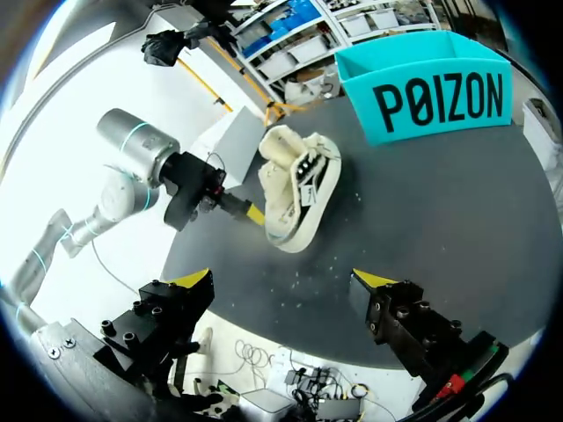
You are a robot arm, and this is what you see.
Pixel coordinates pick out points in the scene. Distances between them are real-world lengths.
Operator: Determine the distance from pixel column 154, row 129 to pixel column 252, row 92. No need to be exact.
Robot: 227 centimeters.
Operator: Can you tell how much farther the camera is from pixel column 263, row 134 than from pixel column 202, row 168? No need to be exact.
Robot: 42 centimeters.
Operator: What's the camera's distance to pixel column 154, row 129? No need to be exact.
Robot: 24 centimeters.
Operator: How far away does pixel column 252, row 92 sit from the point where this was shot? No need to be exact.
Robot: 205 centimeters.
Operator: What's the distance between pixel column 202, row 168 and pixel column 188, row 129? No need to be exact.
Robot: 175 centimeters.
Operator: How far off is pixel column 188, row 129 from whoever took this picture? No need to be exact.
Robot: 161 centimeters.
Operator: Out of pixel column 403, row 213 and pixel column 267, row 60, which one is the farther away?
Robot: Pixel column 267, row 60.
